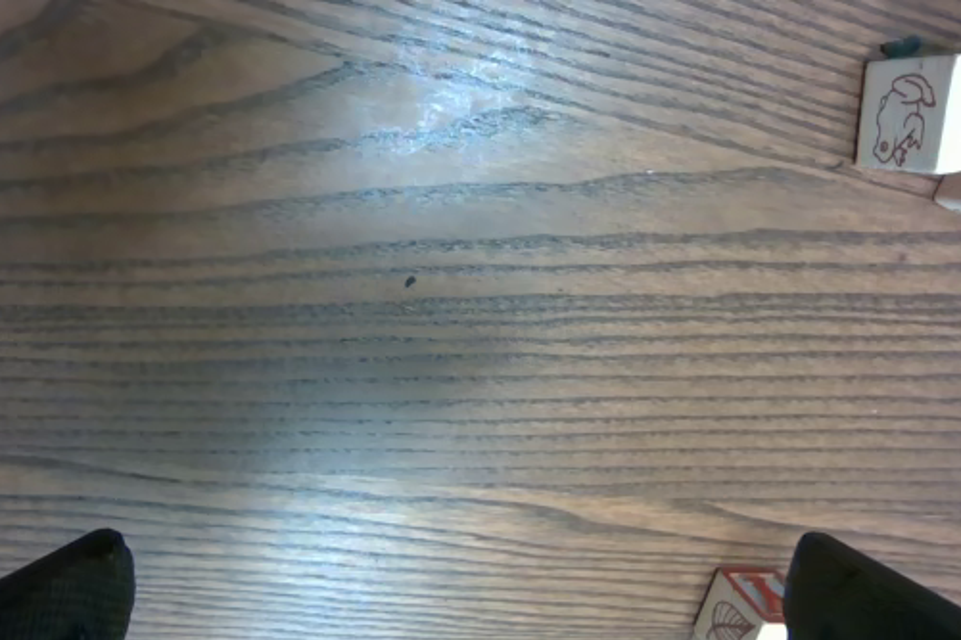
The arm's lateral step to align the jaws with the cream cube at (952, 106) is 132mm right.
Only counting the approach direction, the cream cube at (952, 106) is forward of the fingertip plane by 101mm.
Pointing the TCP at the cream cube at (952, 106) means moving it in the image up.
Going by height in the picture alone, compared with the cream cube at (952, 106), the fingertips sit lower.
